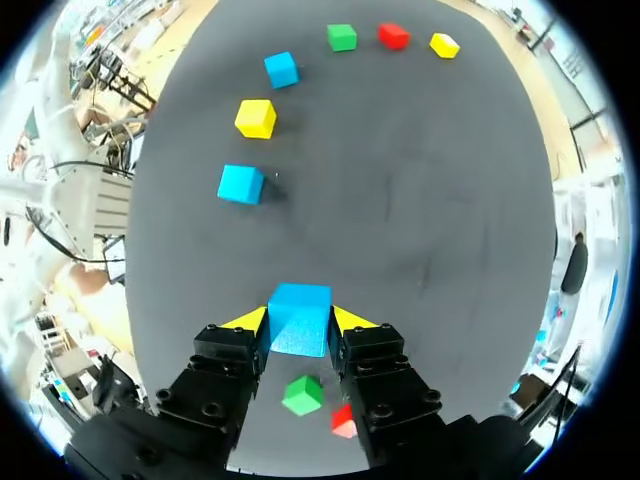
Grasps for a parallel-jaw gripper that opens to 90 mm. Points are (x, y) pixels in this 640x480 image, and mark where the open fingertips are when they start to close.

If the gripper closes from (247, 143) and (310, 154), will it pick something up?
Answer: No

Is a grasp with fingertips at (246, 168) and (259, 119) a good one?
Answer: No

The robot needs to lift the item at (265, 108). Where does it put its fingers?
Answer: [[228, 125], [293, 124]]

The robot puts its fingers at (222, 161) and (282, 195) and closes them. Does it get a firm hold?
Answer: Yes

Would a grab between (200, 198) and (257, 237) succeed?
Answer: No

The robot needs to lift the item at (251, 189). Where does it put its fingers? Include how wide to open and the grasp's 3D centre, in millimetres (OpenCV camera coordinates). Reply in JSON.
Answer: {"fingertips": [[237, 214], [250, 162]], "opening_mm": 54, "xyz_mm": [-59, -44, 197]}

